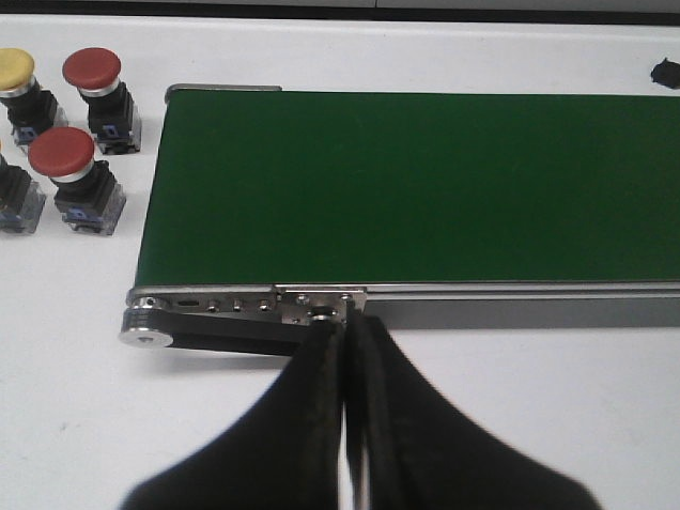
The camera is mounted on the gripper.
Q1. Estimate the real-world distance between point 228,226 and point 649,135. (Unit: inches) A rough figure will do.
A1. 11 inches

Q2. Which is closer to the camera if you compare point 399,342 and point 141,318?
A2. point 141,318

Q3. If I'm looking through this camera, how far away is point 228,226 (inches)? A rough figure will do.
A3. 12 inches

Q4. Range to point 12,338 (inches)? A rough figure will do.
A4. 13 inches

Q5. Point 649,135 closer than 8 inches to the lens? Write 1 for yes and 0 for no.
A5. 0

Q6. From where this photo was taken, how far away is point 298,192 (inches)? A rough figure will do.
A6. 13 inches

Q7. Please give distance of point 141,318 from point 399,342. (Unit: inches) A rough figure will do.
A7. 6 inches

